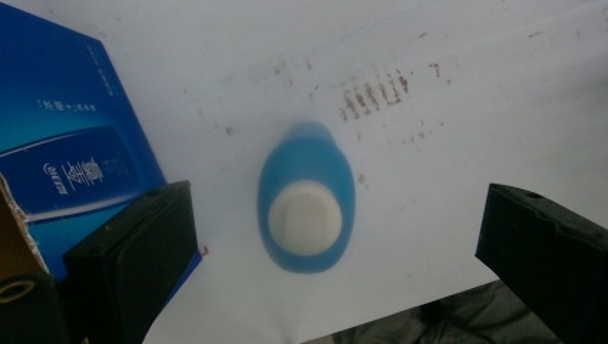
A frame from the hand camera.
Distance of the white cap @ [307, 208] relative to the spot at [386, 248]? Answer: Best guess: 0.232 m.
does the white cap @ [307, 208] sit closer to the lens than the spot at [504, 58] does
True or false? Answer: true
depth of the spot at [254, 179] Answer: Approximately 0.328 m.
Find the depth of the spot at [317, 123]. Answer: Close to 0.315 m.
